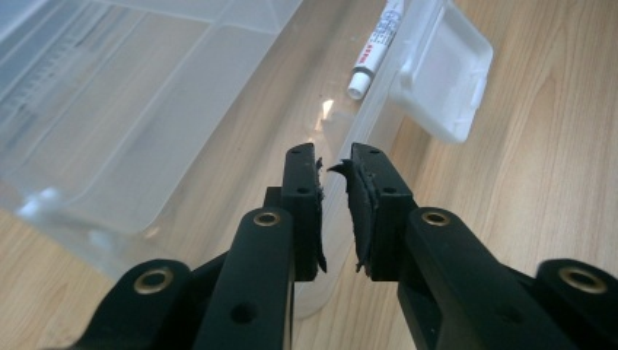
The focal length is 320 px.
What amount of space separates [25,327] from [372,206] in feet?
0.985

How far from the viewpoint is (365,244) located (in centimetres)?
8.7

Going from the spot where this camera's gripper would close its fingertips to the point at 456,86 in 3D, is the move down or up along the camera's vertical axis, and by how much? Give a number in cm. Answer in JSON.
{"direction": "up", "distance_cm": 5.1}

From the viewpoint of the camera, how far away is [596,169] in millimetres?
196

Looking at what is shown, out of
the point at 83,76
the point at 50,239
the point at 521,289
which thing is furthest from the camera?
the point at 83,76

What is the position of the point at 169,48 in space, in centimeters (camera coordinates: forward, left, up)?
(34.2, 15.2, 13.7)

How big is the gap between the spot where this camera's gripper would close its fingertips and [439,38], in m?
0.105

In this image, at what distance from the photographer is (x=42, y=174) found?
1.007 feet

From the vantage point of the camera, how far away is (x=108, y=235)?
0.259 m

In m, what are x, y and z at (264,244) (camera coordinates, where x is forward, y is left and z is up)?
(0.067, 0.009, -0.015)

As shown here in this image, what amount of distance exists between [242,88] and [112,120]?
13.9 centimetres

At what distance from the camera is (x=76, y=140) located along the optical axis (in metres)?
0.315

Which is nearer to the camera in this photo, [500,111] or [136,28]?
[500,111]

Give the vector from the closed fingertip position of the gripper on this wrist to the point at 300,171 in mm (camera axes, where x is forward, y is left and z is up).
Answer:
(-16, 12, 3)

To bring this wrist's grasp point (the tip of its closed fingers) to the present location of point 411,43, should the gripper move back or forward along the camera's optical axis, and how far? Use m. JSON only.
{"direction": "forward", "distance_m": 0.033}

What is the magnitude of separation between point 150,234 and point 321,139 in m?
0.154

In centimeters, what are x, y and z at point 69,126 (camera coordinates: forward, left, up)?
(32.6, 25.0, 5.1)

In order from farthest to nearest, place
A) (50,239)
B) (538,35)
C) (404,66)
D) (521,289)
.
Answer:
(50,239)
(538,35)
(404,66)
(521,289)

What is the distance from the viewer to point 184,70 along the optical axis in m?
0.321

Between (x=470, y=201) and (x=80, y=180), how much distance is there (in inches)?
12.93

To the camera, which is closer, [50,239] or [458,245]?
[458,245]

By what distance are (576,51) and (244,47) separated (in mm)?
279

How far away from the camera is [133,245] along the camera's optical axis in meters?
0.249

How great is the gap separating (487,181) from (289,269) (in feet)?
0.629

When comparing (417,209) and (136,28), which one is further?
(136,28)

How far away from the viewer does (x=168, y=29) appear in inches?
14.09

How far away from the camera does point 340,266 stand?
20.7 cm
